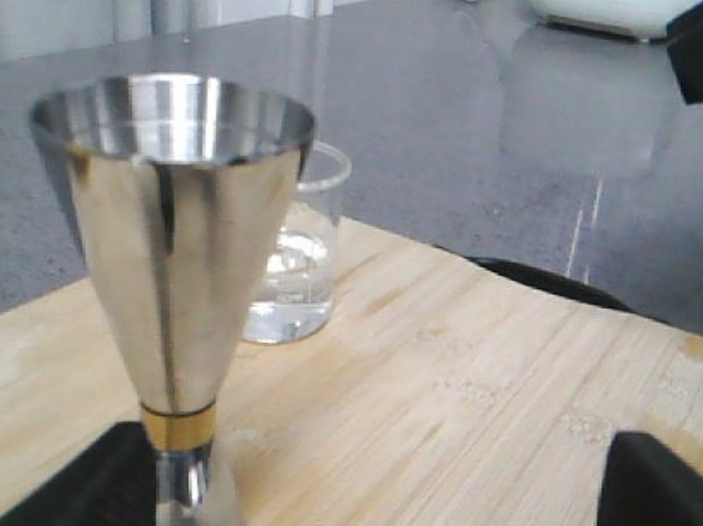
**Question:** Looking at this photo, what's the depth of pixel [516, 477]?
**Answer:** 24.1 centimetres.

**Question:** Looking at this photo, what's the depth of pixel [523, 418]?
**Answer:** 26.5 centimetres.

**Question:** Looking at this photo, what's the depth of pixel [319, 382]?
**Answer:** 27.4 centimetres.

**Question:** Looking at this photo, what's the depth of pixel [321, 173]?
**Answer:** 29.3 centimetres.

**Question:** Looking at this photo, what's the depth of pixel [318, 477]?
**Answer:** 23.5 centimetres.

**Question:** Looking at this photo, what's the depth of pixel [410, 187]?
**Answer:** 48.8 centimetres.

